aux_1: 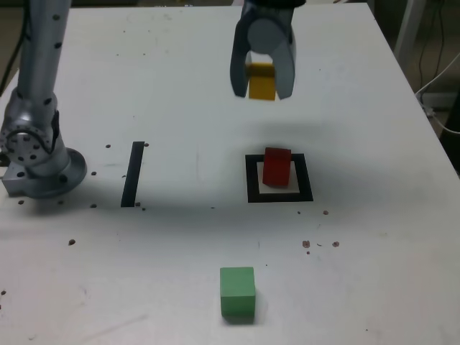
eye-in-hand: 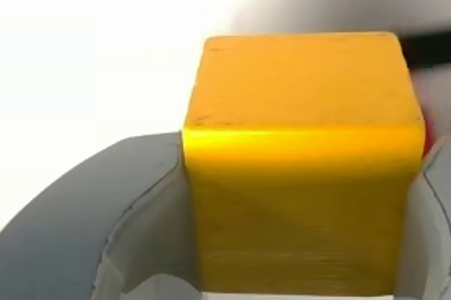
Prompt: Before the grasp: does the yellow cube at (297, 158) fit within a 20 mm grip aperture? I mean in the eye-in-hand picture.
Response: No.

